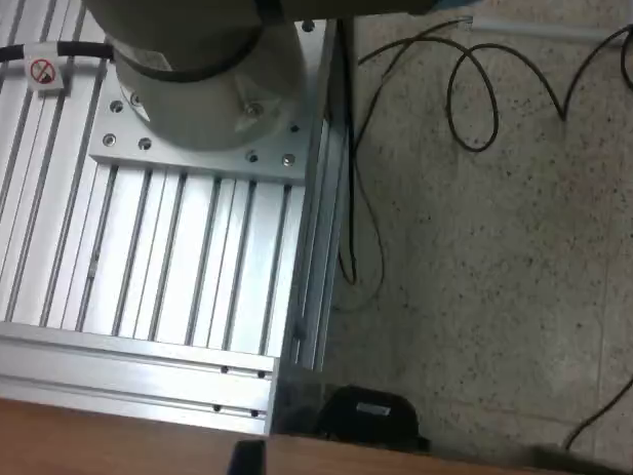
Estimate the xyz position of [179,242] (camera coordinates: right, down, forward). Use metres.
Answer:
(-0.116, 0.004, 0.529)

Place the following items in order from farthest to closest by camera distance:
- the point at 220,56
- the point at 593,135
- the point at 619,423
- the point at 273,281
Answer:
the point at 593,135 > the point at 619,423 > the point at 273,281 > the point at 220,56

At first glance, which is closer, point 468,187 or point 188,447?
point 188,447

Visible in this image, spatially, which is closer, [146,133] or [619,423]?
[146,133]

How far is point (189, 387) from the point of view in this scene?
49.1 cm

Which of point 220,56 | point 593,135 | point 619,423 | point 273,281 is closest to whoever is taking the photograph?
point 220,56

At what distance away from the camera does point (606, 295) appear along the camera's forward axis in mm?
1284

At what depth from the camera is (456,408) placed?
1.246m

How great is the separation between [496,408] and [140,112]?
3.207ft

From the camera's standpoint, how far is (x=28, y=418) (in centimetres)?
55.4

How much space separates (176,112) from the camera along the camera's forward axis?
1.620ft

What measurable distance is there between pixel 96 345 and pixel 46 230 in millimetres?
116

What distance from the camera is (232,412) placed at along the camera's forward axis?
1.606 feet

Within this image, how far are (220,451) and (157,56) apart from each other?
1.067ft

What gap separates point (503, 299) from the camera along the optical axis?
129.1 centimetres

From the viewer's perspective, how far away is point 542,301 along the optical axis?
1287mm

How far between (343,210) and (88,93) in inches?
28.70

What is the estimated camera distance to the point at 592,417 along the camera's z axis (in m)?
1.231

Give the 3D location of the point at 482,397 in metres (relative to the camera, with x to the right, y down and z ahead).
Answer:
(0.329, 0.317, 1.249)

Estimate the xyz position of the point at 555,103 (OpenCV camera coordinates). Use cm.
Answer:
(52.2, -29.4, 138.2)

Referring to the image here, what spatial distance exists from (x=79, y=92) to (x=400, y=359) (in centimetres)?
88.1

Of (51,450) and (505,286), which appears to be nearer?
(51,450)

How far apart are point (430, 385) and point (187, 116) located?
0.919 metres
